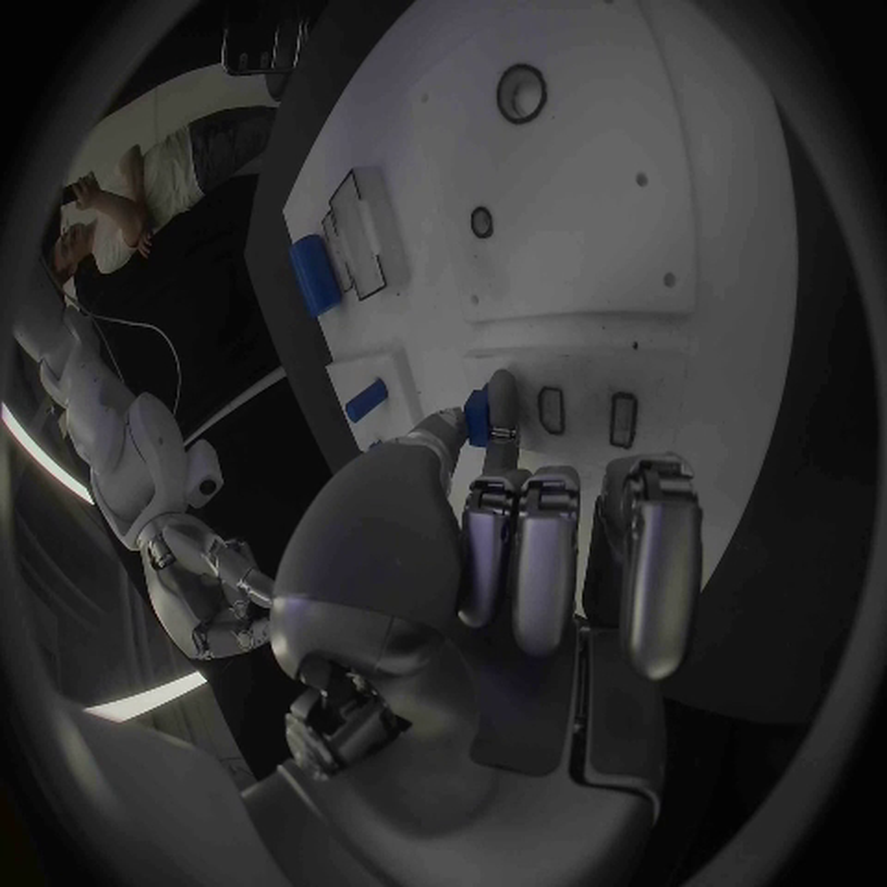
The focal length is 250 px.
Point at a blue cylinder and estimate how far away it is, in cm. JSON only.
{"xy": [377, 392], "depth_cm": 21.5}
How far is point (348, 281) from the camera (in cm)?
19.0
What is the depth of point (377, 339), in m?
0.214
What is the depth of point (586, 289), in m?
0.086
